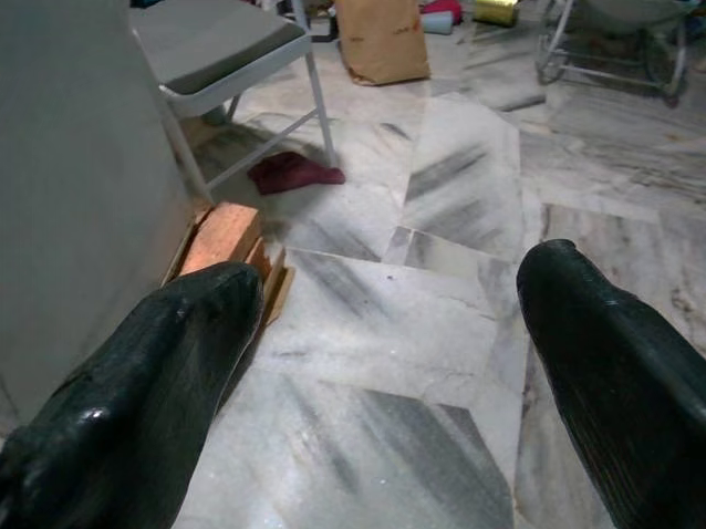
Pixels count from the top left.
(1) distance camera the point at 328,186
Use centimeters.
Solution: About 120.3 centimeters
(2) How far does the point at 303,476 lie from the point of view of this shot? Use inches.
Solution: About 29.6 inches
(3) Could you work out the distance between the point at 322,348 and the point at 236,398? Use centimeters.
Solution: About 18.9 centimeters
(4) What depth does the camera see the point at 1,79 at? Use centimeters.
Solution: About 40.3 centimeters
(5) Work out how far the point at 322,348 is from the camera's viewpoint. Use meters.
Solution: About 0.900 meters
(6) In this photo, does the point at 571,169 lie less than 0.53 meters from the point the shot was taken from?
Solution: No
